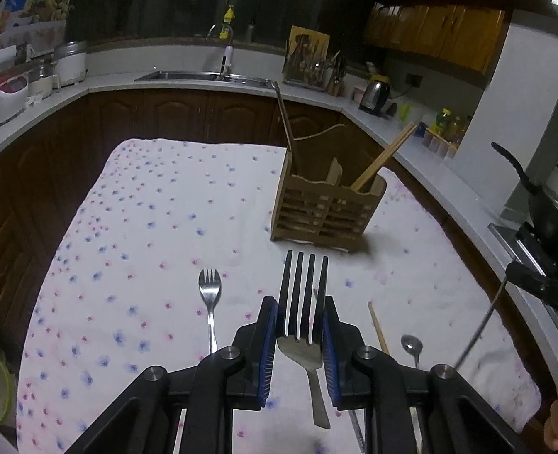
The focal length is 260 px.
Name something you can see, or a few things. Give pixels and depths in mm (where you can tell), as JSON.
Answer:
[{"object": "smaller fork", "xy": [210, 292], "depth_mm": 309}, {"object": "wooden chopstick", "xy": [377, 327], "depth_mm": 313}, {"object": "flowered white cloth", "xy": [162, 221], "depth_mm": 385}, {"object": "large steel fork", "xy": [300, 352]}, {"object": "slatted wooden caddy", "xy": [327, 210], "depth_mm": 370}, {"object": "spoon", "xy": [412, 346], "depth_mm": 292}]

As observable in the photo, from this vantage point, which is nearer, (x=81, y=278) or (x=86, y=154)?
(x=81, y=278)

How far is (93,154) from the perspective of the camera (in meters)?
1.18

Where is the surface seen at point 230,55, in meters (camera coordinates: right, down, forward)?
(-0.332, -1.105, 1.362)

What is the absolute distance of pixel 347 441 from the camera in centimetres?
18.9

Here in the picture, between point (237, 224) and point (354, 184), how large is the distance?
20.1cm

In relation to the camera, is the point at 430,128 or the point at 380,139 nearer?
the point at 380,139

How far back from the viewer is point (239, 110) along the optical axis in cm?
123.6

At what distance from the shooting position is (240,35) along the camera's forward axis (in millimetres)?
1424

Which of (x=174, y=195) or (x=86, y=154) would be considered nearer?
(x=174, y=195)

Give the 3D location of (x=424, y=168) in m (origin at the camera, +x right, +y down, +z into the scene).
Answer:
(0.506, -0.214, 0.781)

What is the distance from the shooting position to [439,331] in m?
0.32

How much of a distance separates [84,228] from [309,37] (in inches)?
65.62

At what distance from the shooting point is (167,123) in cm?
119.7

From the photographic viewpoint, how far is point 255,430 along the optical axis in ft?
0.63

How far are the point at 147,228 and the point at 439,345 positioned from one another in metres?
0.49

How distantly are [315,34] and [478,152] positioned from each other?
1.26 meters

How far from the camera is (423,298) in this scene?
0.37 m
